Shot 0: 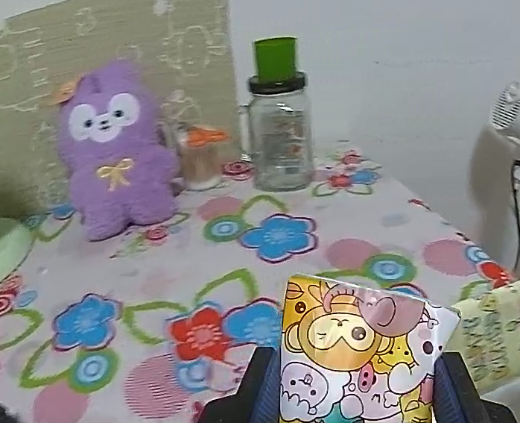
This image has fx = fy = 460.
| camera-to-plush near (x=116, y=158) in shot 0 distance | 21 inches |
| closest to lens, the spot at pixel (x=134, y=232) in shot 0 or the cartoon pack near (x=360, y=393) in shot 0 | the cartoon pack near (x=360, y=393) in shot 0 |
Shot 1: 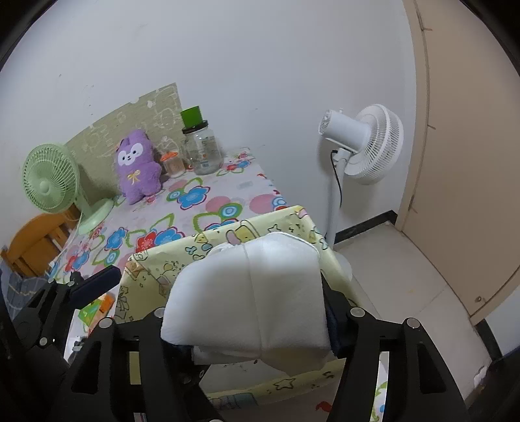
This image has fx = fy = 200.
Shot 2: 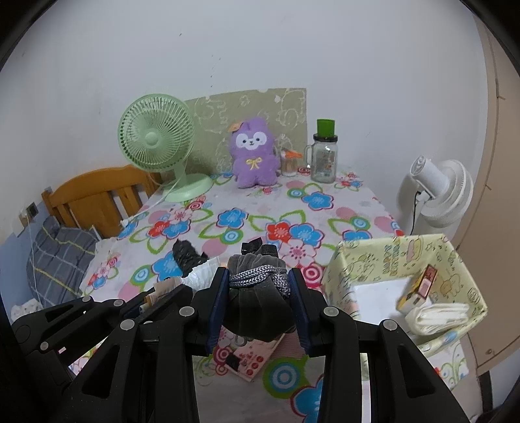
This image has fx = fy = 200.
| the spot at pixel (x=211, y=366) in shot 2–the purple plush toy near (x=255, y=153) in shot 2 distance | 20 inches |
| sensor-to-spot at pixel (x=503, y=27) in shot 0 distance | 28 inches |
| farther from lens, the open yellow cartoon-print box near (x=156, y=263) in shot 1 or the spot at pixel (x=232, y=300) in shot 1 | the open yellow cartoon-print box near (x=156, y=263) in shot 1 |
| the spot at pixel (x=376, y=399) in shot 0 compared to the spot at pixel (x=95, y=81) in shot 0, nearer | the spot at pixel (x=376, y=399) in shot 0 |
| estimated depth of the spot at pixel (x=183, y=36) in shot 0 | 24 inches |
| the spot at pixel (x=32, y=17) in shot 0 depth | 21 inches |
